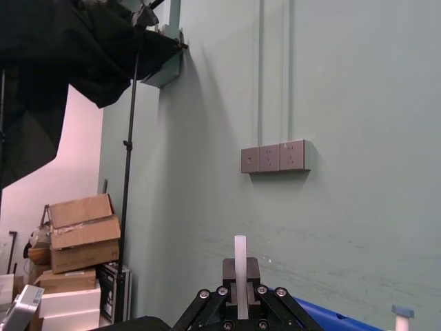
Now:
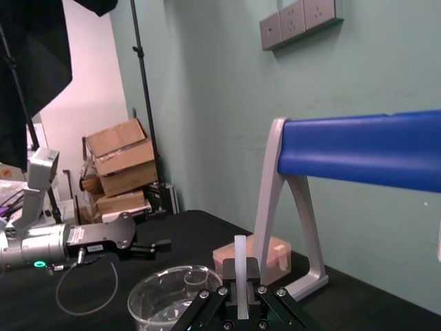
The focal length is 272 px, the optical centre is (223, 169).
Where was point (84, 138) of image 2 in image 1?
[47, 206]
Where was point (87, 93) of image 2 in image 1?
[62, 156]
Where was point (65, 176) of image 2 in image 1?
[10, 238]
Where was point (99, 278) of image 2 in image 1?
out of view
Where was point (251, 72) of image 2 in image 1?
[227, 185]
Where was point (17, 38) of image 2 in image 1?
[14, 114]
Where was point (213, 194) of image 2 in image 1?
[172, 290]
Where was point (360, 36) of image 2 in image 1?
[321, 187]
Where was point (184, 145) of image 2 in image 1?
[150, 231]
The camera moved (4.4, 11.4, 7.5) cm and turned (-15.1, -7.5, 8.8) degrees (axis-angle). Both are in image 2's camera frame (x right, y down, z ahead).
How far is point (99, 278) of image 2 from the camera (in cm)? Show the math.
Match in image 1: out of view, so can't triangulate
Estimated depth ≈ 53.6 cm
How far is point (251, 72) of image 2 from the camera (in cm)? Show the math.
Match in image 1: (227, 185)
Lens distortion: small
Corrected for the turn = (227, 185) rotated by (15.1, 7.5, -8.8) degrees = (260, 109)
Parallax in y = 109 − 72 = 37 px
Pixels from centre = 109 − 169 = -60 px
Depth = (focal length × move down − pixels from centre × move ahead) ÷ parallax = (272 × 11.4 − (-60) × 7.5) ÷ 37 = (3100.8 − (-450)) ÷ 37 = 3550.8 ÷ 37 = 96.0 cm
